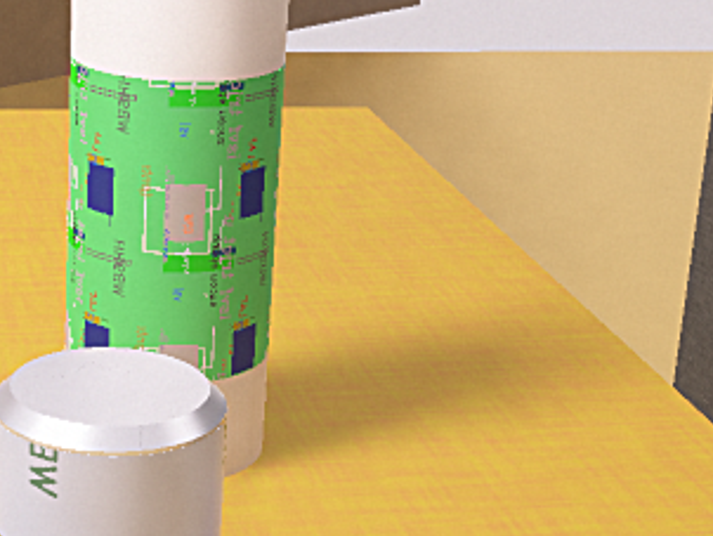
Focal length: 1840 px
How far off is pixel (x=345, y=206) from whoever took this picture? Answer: About 99.8 centimetres.
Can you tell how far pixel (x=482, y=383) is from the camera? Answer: About 77.7 centimetres.
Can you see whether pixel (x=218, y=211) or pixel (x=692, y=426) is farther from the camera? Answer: Pixel (x=692, y=426).
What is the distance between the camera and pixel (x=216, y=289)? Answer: About 64.4 centimetres.
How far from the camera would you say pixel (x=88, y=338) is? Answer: About 65.6 centimetres.
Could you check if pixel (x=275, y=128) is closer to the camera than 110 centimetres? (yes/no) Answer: Yes.
